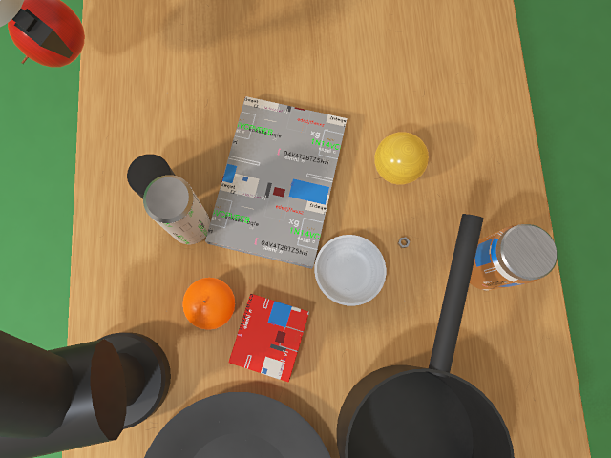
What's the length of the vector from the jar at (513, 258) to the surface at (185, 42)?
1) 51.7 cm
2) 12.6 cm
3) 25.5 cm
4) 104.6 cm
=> 1)
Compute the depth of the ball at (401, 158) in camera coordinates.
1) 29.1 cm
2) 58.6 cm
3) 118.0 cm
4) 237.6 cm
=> 2)
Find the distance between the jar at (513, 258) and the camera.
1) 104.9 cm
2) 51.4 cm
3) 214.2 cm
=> 2)
